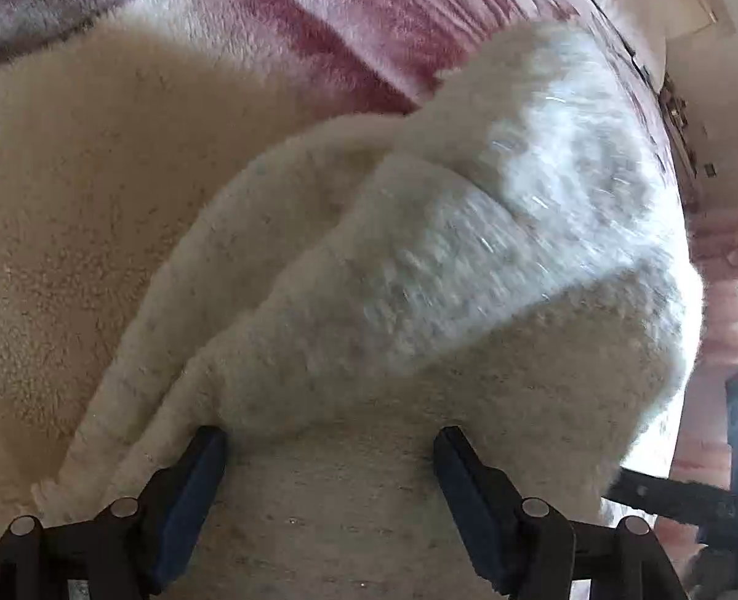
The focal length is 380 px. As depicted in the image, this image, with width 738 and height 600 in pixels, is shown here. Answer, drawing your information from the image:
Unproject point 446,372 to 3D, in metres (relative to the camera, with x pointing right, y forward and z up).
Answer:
(0.024, 0.114, -0.022)

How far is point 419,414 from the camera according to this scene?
110 mm

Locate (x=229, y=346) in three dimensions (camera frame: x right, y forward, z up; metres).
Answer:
(-0.038, 0.098, -0.012)

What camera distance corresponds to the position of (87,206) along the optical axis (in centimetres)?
9.7

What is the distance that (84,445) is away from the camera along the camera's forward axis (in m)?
0.087

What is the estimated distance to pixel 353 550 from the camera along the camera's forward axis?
9.1 cm

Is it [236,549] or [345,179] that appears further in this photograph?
[345,179]

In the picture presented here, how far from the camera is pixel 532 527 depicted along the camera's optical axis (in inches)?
2.52

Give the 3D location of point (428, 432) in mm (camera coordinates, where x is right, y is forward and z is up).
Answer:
(19, 108, -39)

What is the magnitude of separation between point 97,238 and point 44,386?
0.052 m

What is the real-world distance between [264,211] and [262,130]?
44 millimetres

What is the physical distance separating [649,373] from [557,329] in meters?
0.050

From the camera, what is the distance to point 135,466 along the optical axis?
85mm

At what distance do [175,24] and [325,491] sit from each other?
0.193m

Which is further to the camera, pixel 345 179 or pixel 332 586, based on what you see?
pixel 345 179

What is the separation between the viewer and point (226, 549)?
0.085 m

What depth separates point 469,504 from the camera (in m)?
0.079

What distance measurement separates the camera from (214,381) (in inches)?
3.77

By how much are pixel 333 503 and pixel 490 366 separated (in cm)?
6.5

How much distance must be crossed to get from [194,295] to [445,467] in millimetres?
88
